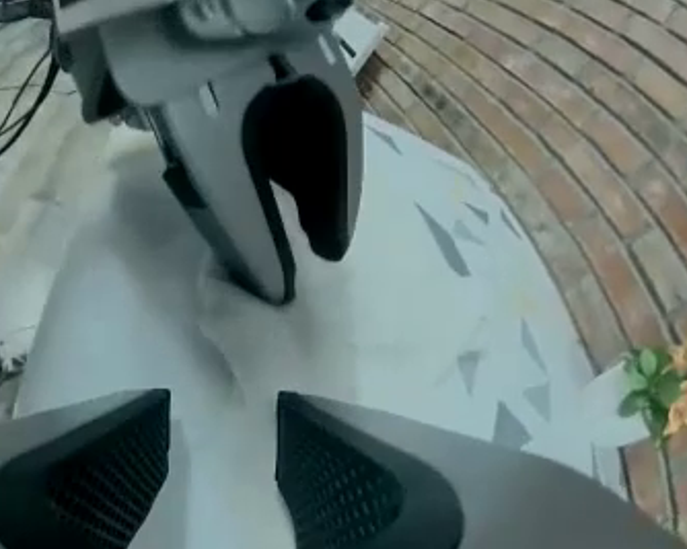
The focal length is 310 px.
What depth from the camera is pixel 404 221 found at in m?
0.302

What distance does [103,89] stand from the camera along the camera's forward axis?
6.6 centimetres

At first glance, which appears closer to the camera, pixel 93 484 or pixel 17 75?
pixel 93 484

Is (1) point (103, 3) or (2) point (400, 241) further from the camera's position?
(2) point (400, 241)

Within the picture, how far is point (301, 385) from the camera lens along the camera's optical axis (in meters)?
0.146

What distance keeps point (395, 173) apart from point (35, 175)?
115.8cm

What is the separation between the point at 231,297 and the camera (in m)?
0.147

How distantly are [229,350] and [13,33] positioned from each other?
8.395ft

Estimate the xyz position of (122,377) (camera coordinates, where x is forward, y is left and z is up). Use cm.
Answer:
(9.7, 8.2, -4.4)

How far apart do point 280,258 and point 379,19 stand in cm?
114.4

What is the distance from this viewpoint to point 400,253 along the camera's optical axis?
0.865 ft

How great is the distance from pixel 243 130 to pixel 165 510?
0.139 metres

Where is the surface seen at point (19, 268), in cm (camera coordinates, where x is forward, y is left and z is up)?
(53.8, 86.7, -0.8)

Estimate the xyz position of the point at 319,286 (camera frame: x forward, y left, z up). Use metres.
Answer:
(0.189, 0.014, -0.007)

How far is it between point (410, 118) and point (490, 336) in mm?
668

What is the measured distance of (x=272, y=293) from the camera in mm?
129

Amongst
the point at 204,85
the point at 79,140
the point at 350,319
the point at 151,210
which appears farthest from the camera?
the point at 79,140

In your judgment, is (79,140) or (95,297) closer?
(95,297)

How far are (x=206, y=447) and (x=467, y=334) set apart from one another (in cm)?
21.6

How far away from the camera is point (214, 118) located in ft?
0.273

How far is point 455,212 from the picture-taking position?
400 millimetres

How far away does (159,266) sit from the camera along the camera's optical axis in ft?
0.429

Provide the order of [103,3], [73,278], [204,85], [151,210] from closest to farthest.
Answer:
[103,3], [204,85], [73,278], [151,210]
